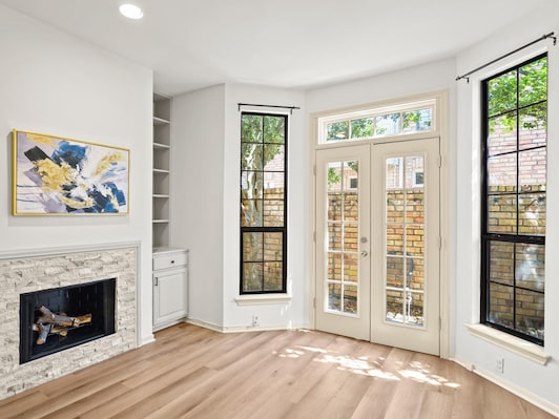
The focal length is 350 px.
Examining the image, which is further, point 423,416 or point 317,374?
point 317,374

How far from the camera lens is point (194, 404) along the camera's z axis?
2.47 metres

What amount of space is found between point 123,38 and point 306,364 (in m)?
3.31

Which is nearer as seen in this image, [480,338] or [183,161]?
[480,338]

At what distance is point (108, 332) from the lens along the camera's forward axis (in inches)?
126

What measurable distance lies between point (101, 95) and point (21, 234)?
140 centimetres

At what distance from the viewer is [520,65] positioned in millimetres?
2861

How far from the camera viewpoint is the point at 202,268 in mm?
4142

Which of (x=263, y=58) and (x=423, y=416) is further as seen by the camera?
(x=263, y=58)

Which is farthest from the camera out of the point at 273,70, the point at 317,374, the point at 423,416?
the point at 273,70

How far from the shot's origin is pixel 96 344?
3.06m

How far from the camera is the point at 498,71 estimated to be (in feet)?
9.84

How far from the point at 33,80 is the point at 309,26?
2.21 metres

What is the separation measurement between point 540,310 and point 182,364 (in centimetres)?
294

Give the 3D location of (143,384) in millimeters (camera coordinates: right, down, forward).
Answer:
(-1092, 1404, 2719)

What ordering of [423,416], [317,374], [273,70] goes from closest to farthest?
1. [423,416]
2. [317,374]
3. [273,70]

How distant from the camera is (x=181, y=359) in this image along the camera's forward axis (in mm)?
3202

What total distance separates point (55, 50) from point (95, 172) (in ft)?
3.36

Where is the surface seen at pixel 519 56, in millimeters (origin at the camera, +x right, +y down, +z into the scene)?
(1835, -1177, 2752)

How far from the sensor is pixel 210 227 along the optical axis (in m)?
4.07

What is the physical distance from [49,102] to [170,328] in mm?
2701

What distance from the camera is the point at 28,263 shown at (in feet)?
8.36

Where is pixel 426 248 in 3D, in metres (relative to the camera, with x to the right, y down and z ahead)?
(1.45, 0.39, 3.53)
